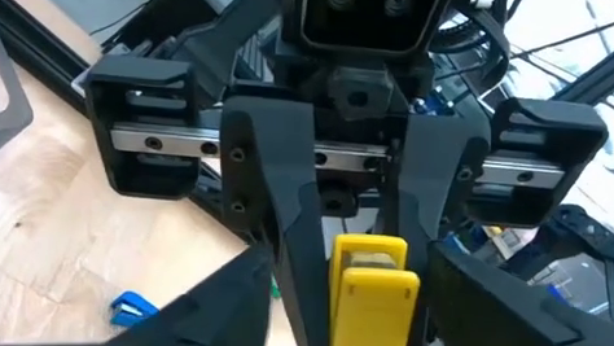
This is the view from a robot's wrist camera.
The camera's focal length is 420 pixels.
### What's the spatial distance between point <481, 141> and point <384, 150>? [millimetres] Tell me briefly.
Just about 35 mm.

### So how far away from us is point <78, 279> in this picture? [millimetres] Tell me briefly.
Maybe 349 mm.

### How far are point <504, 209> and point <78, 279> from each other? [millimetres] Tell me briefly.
333 mm

